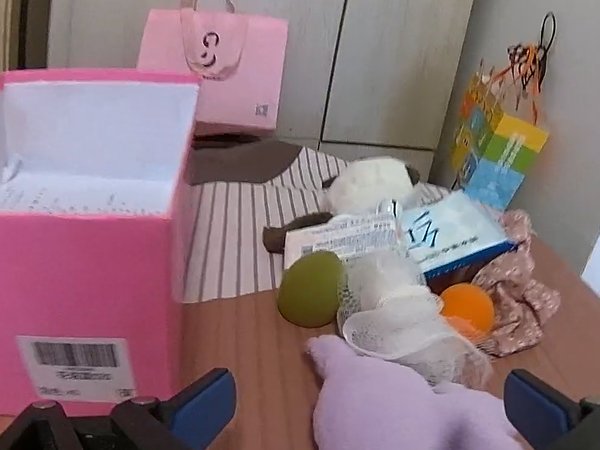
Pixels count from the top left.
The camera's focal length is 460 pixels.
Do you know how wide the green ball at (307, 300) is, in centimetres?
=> Just about 3.6cm.
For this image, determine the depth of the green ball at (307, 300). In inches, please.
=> The depth is 10.7in.
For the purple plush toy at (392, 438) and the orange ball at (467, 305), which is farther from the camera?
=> The farther one is the orange ball.
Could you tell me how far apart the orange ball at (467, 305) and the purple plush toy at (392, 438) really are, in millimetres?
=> Around 123mm.
